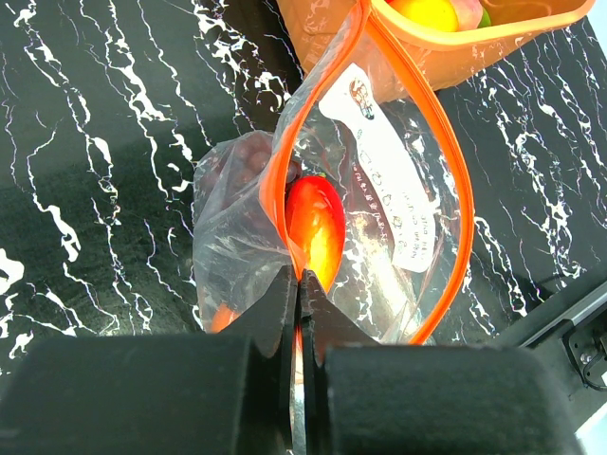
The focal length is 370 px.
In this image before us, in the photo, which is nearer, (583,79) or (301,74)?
(301,74)

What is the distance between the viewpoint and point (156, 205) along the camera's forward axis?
349mm

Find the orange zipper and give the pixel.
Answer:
(464, 194)

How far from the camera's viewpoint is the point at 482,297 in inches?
17.92

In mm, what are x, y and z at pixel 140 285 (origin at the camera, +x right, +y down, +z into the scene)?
(-149, 50, 335)

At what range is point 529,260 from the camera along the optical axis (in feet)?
1.603

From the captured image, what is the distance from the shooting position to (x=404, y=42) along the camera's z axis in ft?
0.894

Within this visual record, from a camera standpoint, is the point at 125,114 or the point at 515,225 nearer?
the point at 125,114

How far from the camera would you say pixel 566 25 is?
0.319 m

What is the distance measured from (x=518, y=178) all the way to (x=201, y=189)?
0.419 metres

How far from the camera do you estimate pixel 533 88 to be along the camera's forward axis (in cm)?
53.7

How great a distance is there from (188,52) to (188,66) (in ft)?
0.052

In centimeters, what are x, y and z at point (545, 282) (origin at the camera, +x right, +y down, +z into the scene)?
(32.4, 6.9, 49.3)

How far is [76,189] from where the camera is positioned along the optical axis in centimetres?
32.9

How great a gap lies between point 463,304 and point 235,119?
13.33 inches

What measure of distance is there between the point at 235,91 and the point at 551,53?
49.8 cm

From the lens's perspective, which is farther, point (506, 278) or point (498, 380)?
point (506, 278)

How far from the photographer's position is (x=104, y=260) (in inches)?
12.93
